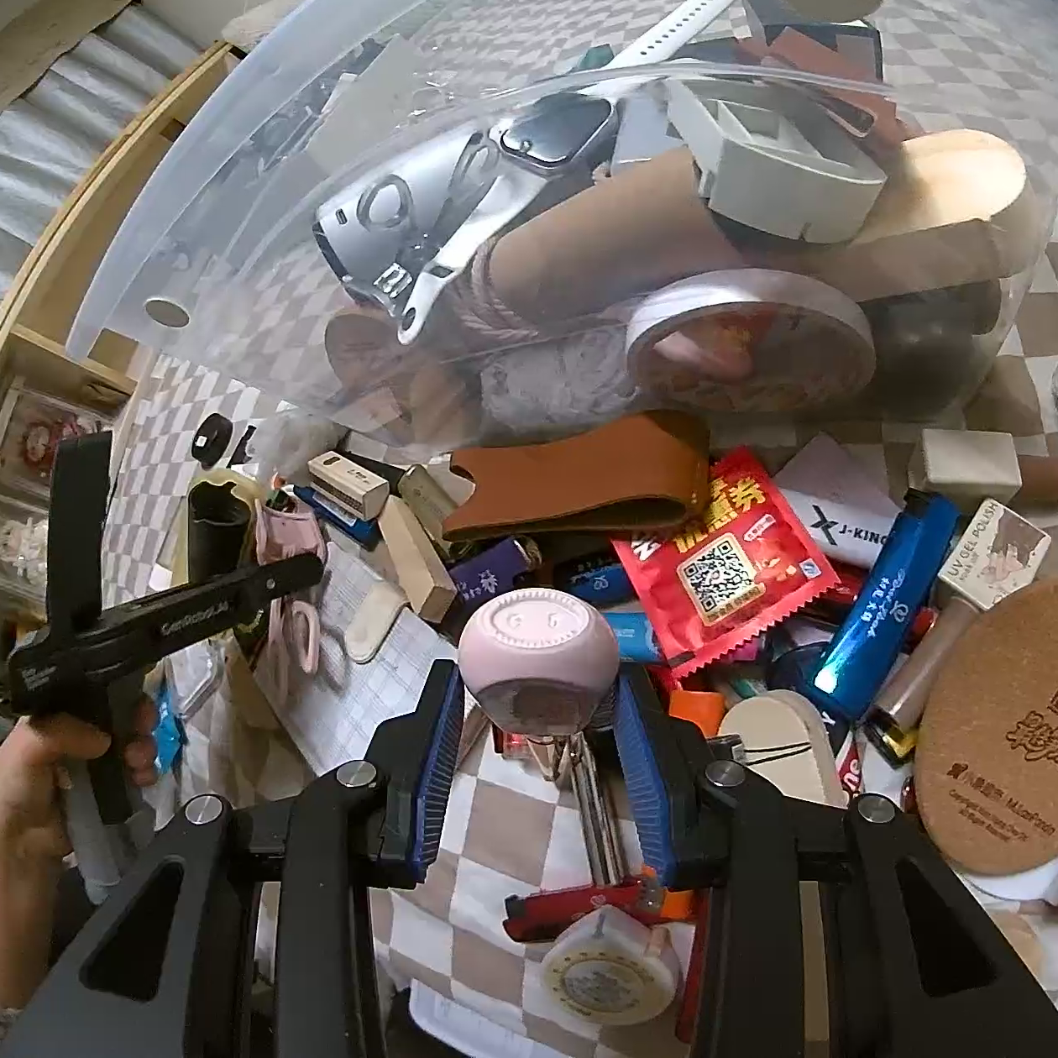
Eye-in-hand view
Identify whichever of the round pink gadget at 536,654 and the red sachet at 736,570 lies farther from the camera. That would be the red sachet.
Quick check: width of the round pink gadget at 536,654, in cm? Around 3.4 centimeters across.
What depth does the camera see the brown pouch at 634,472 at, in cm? Somewhere near 17.9 centimeters.
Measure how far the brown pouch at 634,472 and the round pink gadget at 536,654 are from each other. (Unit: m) Around 0.094 meters, point to point.
